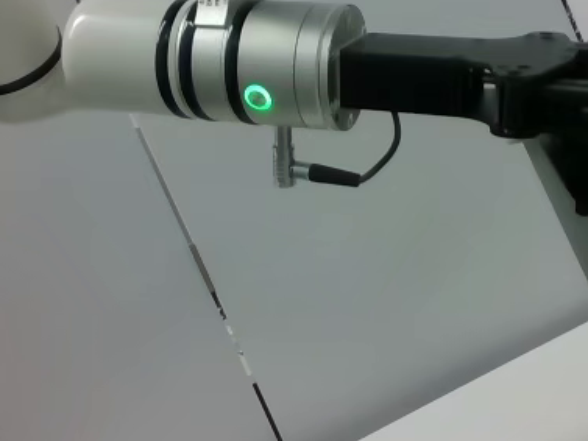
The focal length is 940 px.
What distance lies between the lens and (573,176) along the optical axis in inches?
17.10

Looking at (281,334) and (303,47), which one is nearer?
(303,47)

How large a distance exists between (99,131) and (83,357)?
17.5 centimetres

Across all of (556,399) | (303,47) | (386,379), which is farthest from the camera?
(386,379)

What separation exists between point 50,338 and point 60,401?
4.8 cm

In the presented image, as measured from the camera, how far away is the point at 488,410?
70.9 cm

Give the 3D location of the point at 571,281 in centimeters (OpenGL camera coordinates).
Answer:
(25.1, -5.5, -84.6)

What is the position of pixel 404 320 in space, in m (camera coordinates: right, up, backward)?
(0.095, -0.086, -0.810)

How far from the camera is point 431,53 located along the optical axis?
39.9 centimetres

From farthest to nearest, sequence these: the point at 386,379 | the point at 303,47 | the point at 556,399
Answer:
the point at 386,379
the point at 556,399
the point at 303,47

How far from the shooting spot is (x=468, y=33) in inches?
32.78

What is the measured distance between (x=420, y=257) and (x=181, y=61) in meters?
0.44

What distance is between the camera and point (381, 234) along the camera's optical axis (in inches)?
31.76

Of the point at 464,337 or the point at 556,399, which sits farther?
the point at 464,337

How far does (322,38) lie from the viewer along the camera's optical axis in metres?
0.40

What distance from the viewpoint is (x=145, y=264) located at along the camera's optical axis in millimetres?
756

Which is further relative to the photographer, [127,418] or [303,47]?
[127,418]

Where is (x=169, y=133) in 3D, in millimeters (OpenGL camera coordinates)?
(-100, 70, -762)

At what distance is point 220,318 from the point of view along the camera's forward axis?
2.533 ft

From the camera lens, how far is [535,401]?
69.0cm

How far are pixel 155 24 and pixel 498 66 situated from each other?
152mm

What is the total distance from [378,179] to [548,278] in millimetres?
182

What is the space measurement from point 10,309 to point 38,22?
0.35 metres
